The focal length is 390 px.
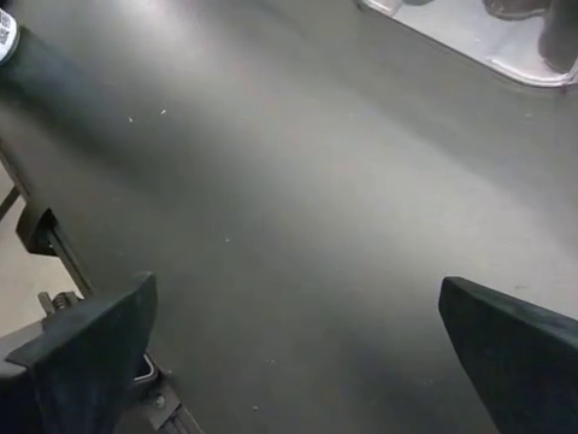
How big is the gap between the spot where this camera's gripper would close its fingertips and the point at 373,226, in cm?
10.2

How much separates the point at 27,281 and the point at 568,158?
184.6 centimetres

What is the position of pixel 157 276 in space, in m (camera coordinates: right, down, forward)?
(-0.085, 0.038, 0.246)

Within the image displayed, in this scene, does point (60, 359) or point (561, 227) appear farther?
point (561, 227)

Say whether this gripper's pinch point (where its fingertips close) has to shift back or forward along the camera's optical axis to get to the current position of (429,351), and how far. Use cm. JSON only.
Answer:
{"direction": "forward", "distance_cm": 7.1}

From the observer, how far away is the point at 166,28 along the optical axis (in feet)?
0.97

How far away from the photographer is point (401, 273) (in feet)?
0.63

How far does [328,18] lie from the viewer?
242mm

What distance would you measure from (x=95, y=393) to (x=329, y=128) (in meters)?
0.18

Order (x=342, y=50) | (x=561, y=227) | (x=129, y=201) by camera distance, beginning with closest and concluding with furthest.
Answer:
1. (x=561, y=227)
2. (x=342, y=50)
3. (x=129, y=201)

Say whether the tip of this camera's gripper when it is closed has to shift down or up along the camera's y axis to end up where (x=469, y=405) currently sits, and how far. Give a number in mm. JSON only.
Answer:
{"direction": "down", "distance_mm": 61}

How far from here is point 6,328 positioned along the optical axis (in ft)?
5.00

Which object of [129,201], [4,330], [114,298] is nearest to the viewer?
[114,298]

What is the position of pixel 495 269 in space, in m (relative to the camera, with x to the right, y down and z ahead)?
(0.091, 0.023, 0.178)

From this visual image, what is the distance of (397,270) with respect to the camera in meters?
0.19

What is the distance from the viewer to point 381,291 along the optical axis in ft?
0.64

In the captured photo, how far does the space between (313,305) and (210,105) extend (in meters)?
0.15

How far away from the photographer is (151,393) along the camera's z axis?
228 millimetres

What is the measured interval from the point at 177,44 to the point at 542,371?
295 millimetres

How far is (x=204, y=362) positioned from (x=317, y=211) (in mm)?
107

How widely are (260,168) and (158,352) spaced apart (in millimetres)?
128

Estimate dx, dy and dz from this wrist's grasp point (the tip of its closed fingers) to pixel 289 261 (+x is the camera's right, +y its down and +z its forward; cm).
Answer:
(-0.3, 0.5, 10.5)

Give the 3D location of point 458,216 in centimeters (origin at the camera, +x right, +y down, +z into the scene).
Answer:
(7.9, 0.0, 18.9)

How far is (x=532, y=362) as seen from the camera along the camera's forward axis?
7.8cm

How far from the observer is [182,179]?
25.6 cm

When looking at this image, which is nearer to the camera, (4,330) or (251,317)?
(251,317)

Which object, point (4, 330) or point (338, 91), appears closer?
point (338, 91)
